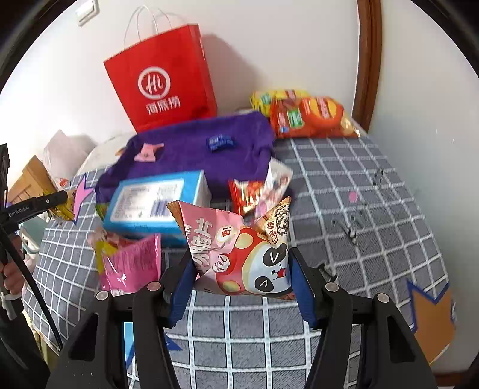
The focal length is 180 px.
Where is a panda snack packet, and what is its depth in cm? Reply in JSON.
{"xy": [236, 258], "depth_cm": 9.4}
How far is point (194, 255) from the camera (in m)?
0.10
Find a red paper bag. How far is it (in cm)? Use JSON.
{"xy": [160, 79], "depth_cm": 31.3}
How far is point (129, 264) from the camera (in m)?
0.18
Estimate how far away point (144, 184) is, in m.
0.24
